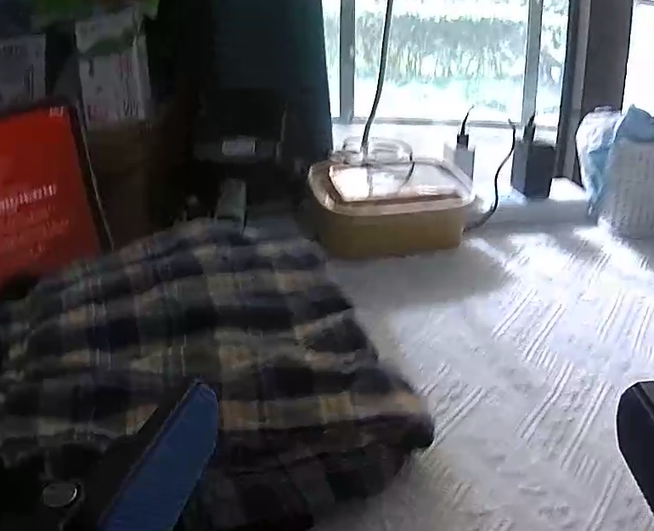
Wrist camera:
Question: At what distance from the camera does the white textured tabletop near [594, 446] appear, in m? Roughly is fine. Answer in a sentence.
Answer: In this image, the depth of the white textured tabletop near [594, 446] is roughly 0.28 m.

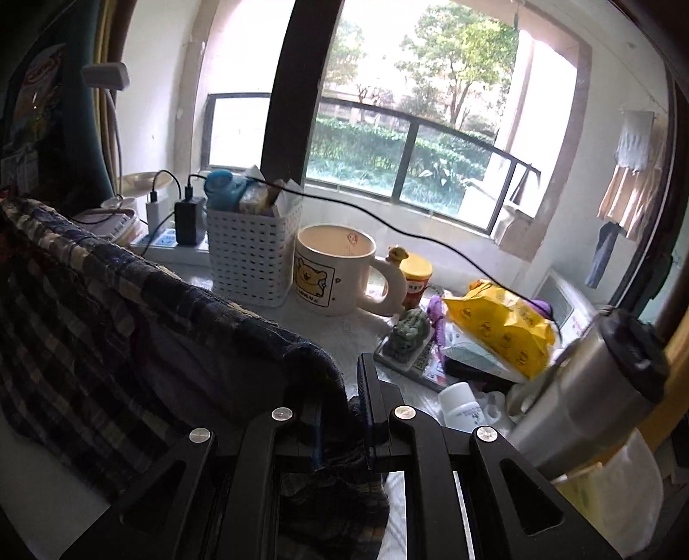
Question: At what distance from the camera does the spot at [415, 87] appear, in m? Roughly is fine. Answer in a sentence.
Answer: In this image, the depth of the spot at [415, 87] is roughly 1.31 m.

